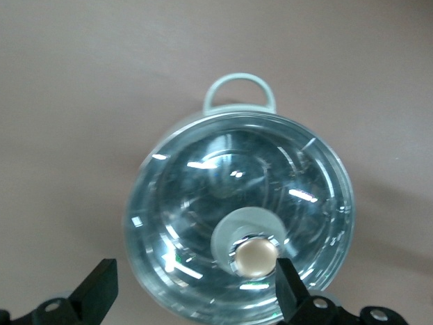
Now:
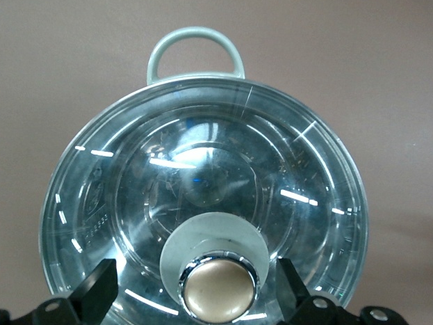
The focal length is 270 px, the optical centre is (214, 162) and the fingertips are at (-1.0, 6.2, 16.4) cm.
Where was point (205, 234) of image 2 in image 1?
[245, 222]
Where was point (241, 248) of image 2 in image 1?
[269, 232]
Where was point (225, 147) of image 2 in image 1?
[246, 154]
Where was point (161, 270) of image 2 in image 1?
[215, 246]
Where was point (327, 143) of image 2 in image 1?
[326, 156]
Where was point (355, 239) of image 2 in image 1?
[344, 231]
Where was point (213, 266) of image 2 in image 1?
[253, 242]
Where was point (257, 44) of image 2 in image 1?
[278, 70]
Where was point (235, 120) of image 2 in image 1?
[257, 135]
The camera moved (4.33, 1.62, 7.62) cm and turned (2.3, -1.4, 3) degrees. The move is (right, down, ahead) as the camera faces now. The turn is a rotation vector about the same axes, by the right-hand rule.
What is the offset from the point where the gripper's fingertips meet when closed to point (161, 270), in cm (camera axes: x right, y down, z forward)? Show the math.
In image 1: (215, 246)
Lens distortion: small
Without the rotation = (215, 246) rotated by (-2.3, 1.4, -3) degrees = (226, 258)
Disparity in x = 226 − 161 = 65 px
Pixels from centre = 226 − 214 = 12 px
Depth = (focal length × move right − pixels from centre × move ahead) / disparity = (270 × 4.33 − 12 × 7.62) / 65 = (1169.1 − 91.44) / 65 = 1077.66 / 65 = 16.6 cm
Right of the camera = (x − centre x) × depth / focal length = (161 − 214) × 16.6 / 270 = -3.3 cm
Down from the camera = (y − centre y) × depth / focal length = (270 − 162) × 16.6 / 270 = 6.6 cm
Offset = (right, down, depth) − fingertips = (-3.3, 6.6, 16.6) − (-1.0, 6.2, 16.4) = (-2.3, 0.4, 0.2) cm
Between the fingers? maybe
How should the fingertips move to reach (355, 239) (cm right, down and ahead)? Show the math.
In image 1: (344, 231)
Lens distortion: small
Without the rotation = (344, 231) rotated by (-2.3, 1.4, -3) degrees = (358, 236)
Disparity in x = 358 − 355 = 3 px, too small to triangulate
Estimated depth ≈ 19.5 cm
Right of the camera = (x − centre x) × depth / focal length = (355 − 214) × 19.5 / 270 = 10.2 cm
Down from the camera = (y − centre y) × depth / focal length = (239 − 162) × 19.5 / 270 = 5.6 cm
Offset = (right, down, depth) − fingertips = (10.2, 5.6, 19.5) − (-1.0, 6.2, 16.4) = (11.2, -0.6, 3.1) cm
Between the fingers? no
